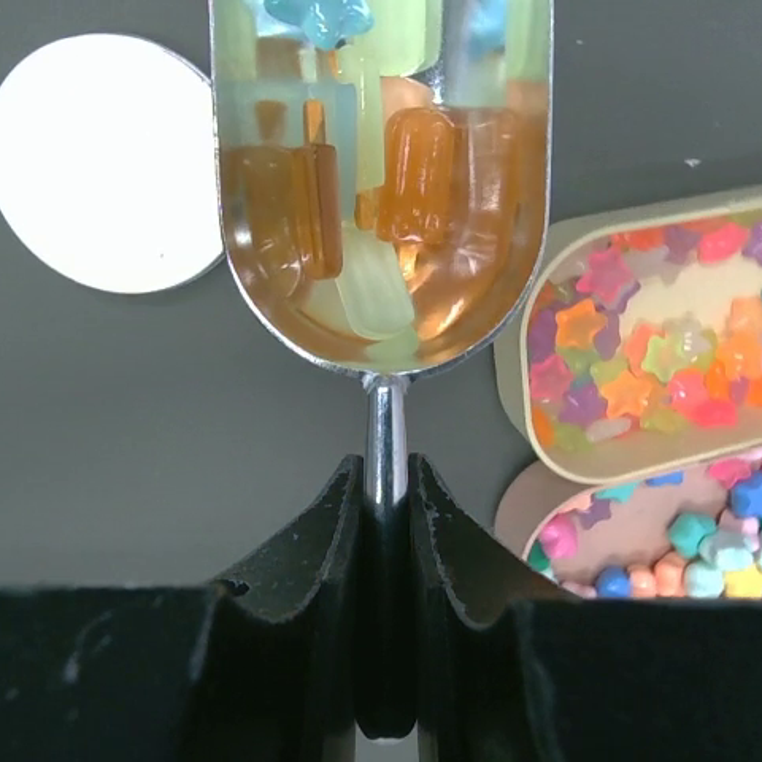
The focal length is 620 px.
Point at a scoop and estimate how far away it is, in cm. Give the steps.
Pixel: (384, 123)
Edges: (229, 261), (538, 261)
Span in pixels = 538 − 229 = 309 px
True span ≈ 5.4 cm
Distance = focal length × true span ÷ span in pixels = 620 × 5.4 ÷ 309 = 10.8 cm
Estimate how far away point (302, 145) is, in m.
0.10
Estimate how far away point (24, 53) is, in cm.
19.9
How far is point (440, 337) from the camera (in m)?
0.11
